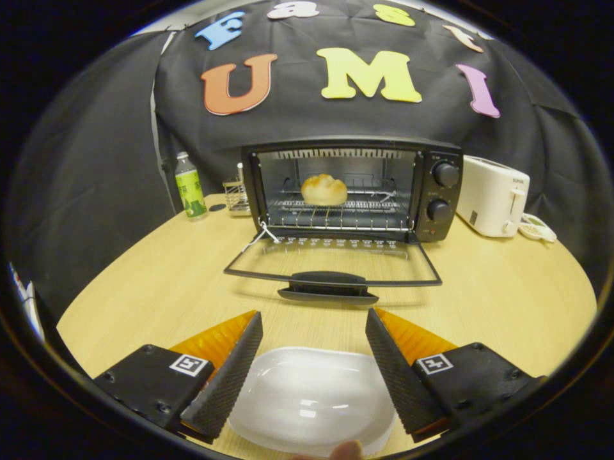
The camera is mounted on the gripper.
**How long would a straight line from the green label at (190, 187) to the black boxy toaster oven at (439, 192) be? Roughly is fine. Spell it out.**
Fifty-three centimetres

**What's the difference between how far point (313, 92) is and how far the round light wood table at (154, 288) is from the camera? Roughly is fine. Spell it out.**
Twenty-nine centimetres

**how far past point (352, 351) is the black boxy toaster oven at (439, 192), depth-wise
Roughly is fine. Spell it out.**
Nine centimetres

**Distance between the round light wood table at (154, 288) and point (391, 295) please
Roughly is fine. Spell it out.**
Thirty-six centimetres

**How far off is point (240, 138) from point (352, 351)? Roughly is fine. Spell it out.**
Seventy-five centimetres

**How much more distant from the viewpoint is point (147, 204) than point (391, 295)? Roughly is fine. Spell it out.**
Forty-four centimetres

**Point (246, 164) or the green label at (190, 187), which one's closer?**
Point (246, 164)

